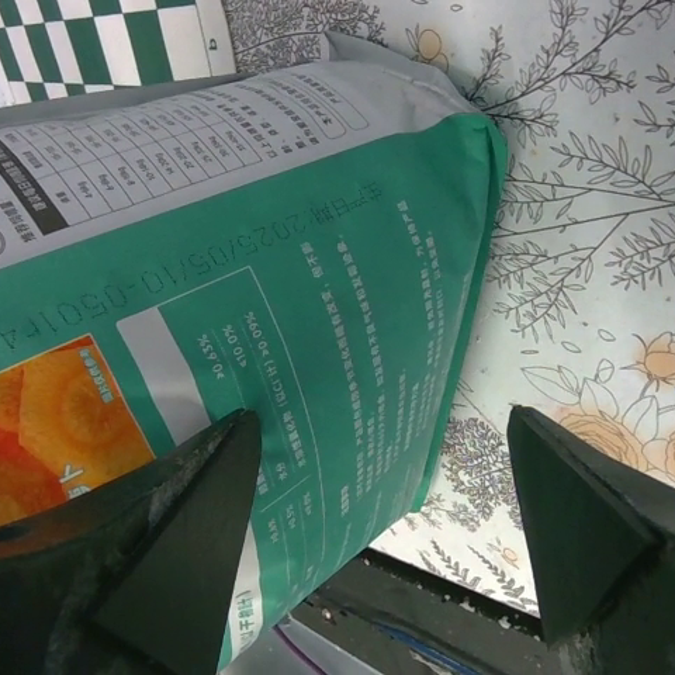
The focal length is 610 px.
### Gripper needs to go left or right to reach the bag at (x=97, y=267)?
Should be left.

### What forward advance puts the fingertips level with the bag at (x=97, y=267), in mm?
About 16 mm.

